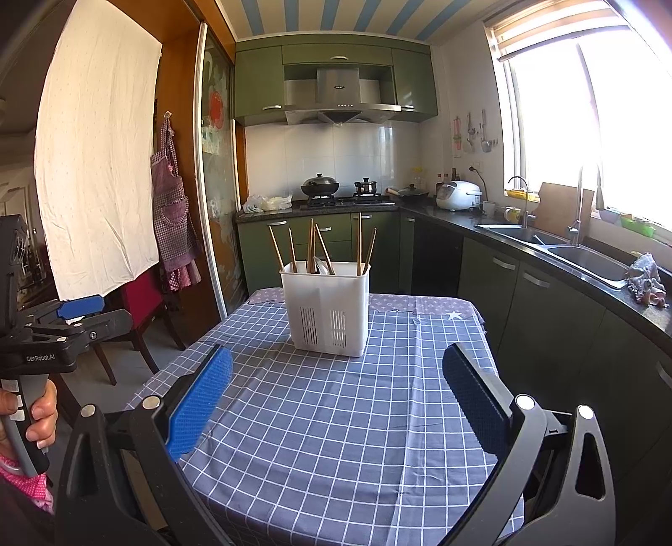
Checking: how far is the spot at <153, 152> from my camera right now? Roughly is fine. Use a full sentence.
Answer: The image puts the spot at <153, 152> at a depth of 43 in.
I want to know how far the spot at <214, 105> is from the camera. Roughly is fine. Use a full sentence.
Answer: From the viewpoint of this photo, the spot at <214, 105> is 52 in away.
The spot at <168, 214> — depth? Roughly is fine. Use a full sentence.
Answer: The estimated depth of the spot at <168, 214> from the camera is 46 in.
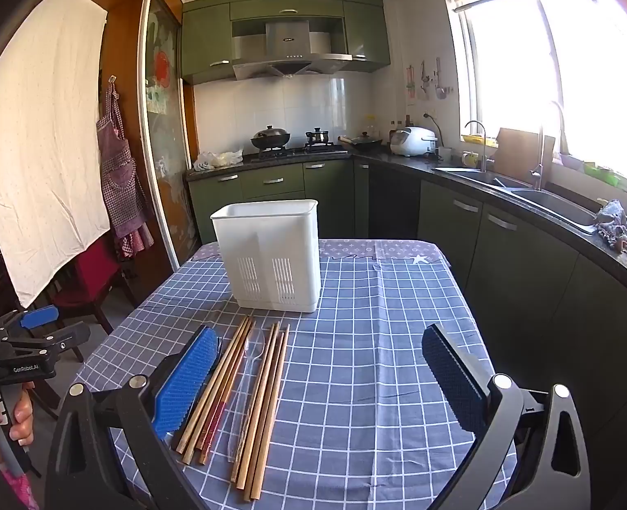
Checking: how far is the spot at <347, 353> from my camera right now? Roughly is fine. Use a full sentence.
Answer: The image puts the spot at <347, 353> at a depth of 12 in.
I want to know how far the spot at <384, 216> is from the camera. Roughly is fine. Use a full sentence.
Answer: From the viewpoint of this photo, the spot at <384, 216> is 60 in away.
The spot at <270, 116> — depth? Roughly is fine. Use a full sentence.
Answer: The estimated depth of the spot at <270, 116> from the camera is 80 in.
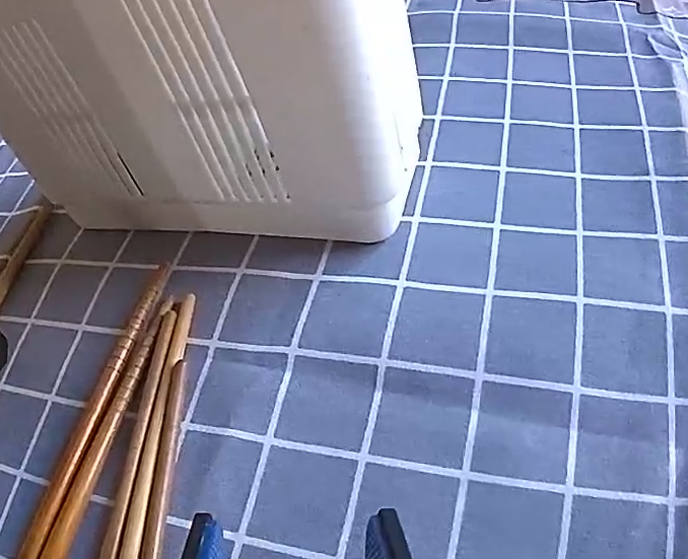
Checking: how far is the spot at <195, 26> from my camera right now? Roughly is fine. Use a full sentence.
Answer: The image puts the spot at <195, 26> at a depth of 5 in.
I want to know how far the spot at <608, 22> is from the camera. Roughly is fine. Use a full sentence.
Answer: From the viewpoint of this photo, the spot at <608, 22> is 10 in away.
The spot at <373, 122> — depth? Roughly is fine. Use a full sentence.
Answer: The estimated depth of the spot at <373, 122> from the camera is 6 in.
